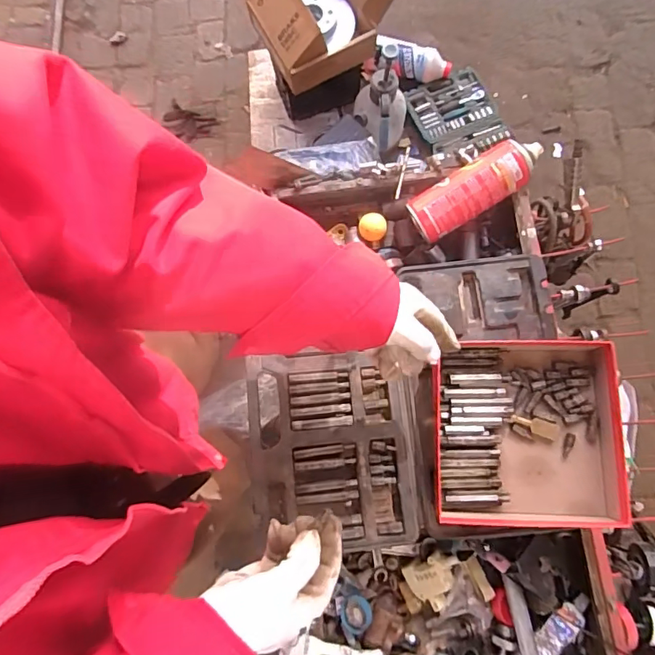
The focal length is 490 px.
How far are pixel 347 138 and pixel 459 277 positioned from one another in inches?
29.11

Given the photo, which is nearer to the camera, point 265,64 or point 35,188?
point 35,188

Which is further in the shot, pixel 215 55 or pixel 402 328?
pixel 215 55

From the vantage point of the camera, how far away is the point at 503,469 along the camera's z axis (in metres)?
0.582

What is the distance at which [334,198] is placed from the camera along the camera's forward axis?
0.740 meters

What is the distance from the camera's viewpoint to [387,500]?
1.955 ft

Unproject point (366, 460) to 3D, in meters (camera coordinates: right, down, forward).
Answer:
(0.048, 0.160, 0.594)

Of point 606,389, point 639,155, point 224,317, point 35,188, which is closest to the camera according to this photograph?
point 35,188

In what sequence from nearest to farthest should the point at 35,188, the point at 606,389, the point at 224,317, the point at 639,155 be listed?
the point at 35,188 < the point at 224,317 < the point at 606,389 < the point at 639,155

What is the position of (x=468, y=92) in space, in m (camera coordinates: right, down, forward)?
(0.424, -0.707, 1.454)

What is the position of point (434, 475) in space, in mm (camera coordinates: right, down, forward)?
(127, 175, 583)

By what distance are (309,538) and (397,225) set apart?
0.435 m

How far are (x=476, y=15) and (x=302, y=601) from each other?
1.652 m

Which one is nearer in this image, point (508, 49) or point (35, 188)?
point (35, 188)

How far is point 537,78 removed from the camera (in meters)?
1.487

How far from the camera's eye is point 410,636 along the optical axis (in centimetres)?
62.0

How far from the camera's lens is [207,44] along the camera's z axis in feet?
4.870

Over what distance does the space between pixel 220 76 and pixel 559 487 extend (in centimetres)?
146.6

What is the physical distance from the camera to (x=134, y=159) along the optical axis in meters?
0.321

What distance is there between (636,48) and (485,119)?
1.793ft

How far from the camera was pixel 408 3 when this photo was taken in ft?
4.910

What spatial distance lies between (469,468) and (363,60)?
114.7 centimetres

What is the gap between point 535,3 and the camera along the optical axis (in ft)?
5.095
